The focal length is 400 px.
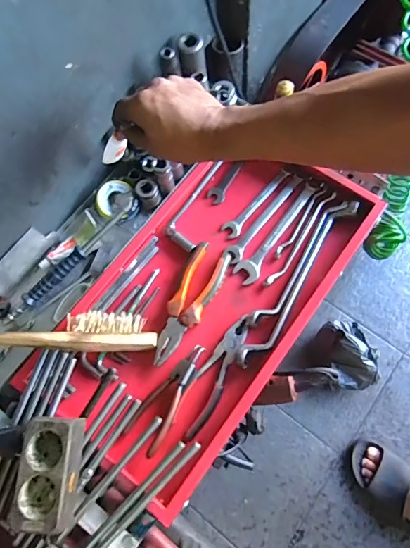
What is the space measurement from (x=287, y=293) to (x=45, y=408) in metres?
0.339

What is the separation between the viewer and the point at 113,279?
565 mm

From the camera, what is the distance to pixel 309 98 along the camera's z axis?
34.1 cm

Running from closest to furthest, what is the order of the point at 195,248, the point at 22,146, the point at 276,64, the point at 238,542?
the point at 22,146 < the point at 195,248 < the point at 276,64 < the point at 238,542

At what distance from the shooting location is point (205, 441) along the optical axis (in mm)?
504

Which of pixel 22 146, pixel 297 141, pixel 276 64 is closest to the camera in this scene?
pixel 297 141

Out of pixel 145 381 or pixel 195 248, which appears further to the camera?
pixel 195 248

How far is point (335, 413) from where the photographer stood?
3.269ft

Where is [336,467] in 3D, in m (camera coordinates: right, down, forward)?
(0.309, 0.451, 0.964)

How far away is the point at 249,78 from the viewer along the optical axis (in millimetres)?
695

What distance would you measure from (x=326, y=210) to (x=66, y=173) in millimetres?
365

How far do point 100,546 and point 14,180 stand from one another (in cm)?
41.5

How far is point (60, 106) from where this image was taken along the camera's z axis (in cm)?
45.0

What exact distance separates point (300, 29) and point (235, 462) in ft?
2.461

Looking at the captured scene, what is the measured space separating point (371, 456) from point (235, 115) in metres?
0.879

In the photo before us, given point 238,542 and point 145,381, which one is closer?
point 145,381

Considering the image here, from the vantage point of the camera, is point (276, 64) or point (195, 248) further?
point (276, 64)

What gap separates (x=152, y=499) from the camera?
18.45 inches

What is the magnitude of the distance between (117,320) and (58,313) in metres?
0.083

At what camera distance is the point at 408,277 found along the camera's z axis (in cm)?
108.7

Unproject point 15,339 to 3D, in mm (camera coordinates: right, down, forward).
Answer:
(-219, 75, 476)

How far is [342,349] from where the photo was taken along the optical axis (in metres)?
0.963

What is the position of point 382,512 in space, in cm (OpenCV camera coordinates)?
(39.7, 53.1, 92.3)
